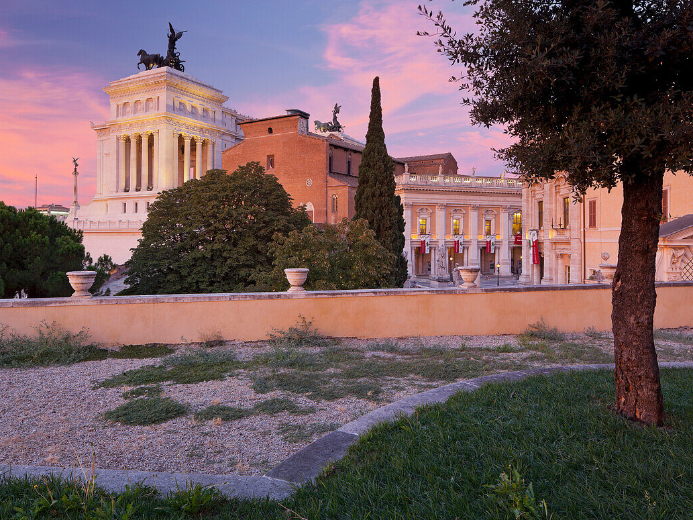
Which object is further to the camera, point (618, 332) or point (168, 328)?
point (168, 328)

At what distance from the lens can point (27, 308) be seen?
32.9 feet

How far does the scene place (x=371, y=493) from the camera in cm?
338

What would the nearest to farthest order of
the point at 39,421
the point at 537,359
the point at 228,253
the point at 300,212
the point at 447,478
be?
1. the point at 447,478
2. the point at 39,421
3. the point at 537,359
4. the point at 228,253
5. the point at 300,212

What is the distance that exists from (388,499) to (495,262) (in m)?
61.2

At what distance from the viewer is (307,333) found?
11.0m

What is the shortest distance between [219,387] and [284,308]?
397 cm

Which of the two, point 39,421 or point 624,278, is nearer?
point 624,278

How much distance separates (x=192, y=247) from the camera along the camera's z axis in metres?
22.3

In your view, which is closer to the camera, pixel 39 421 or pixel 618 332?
pixel 618 332

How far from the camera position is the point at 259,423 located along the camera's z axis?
563 centimetres

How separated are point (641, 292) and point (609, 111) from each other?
1.88m

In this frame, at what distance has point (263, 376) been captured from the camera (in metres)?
7.84

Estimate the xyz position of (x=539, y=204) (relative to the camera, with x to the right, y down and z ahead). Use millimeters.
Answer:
(17089, -4940, 39218)

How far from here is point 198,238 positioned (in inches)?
877

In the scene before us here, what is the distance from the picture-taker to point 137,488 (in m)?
3.45

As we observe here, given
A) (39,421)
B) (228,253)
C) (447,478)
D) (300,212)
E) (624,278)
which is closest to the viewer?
(447,478)

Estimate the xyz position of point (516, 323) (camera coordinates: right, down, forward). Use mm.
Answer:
(4749, 1756, 12327)

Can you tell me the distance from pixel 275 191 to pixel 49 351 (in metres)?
15.4

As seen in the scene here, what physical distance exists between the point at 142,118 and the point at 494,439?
8160 centimetres

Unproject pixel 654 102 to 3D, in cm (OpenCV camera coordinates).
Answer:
(323, -165, 461)

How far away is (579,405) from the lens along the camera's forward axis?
497 centimetres

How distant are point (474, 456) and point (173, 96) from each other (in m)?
81.2
